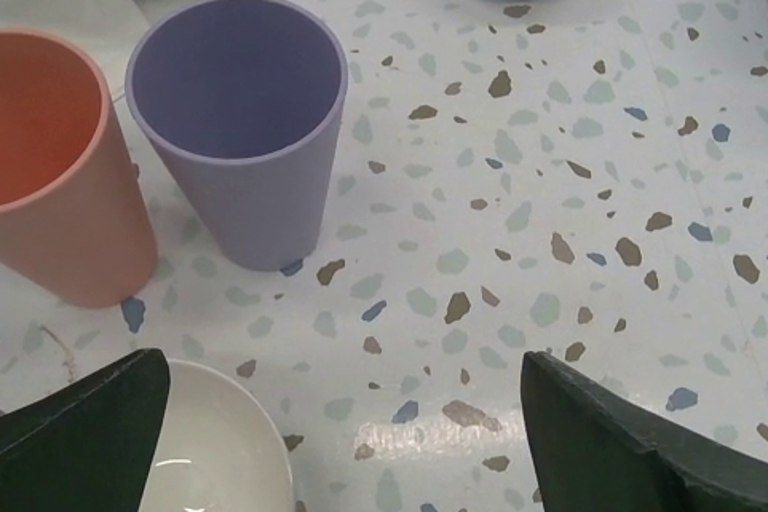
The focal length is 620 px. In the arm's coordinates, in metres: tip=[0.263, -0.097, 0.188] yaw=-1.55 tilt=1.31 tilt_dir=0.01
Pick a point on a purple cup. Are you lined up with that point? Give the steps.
Purple cup: at (237, 80)
Where the gripper would land if lowered straight down: (345, 474)
Error right in the picture ≈ -0.055 m
Error up in the picture ≈ 0.165 m
Picture right, in the arm's axes = (cos(yaw), sin(yaw)) = (cos(-1.55), sin(-1.55)) = (0.021, -1.000)
Picture up, in the arm's axes = (-sin(yaw), cos(yaw)) = (1.000, 0.021)
Move = error right × picture right + error up × picture up = -0.055 × (0.021, -1.000) + 0.165 × (1.000, 0.021) = (0.164, 0.058) m
New position = tip + move = (0.263, -0.097) + (0.164, 0.058) = (0.427, -0.039) m
Length of the move = √(0.164² + 0.058²) = 0.174 m
Lined up (within 0.02 m)? 0.174 ≥ 0.02, so no
